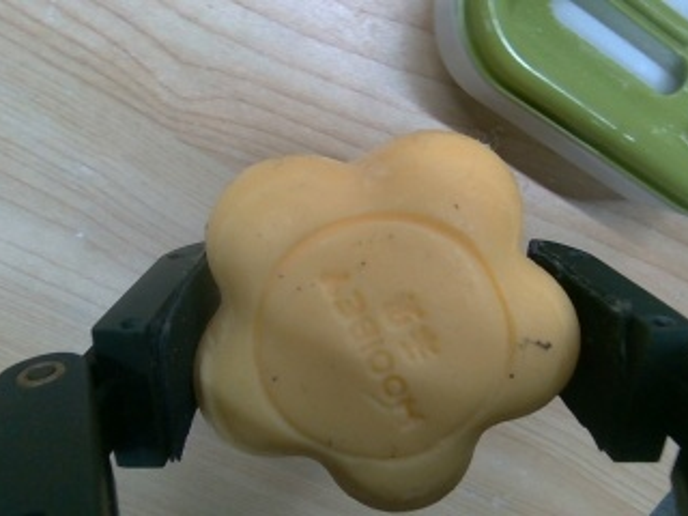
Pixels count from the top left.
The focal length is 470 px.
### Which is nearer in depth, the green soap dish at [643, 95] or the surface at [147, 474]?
the green soap dish at [643, 95]

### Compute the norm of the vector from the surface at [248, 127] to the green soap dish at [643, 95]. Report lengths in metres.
0.105 metres

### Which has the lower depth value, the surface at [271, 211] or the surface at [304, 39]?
the surface at [271, 211]

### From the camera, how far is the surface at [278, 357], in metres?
0.066 metres

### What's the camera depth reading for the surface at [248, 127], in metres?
0.127 metres

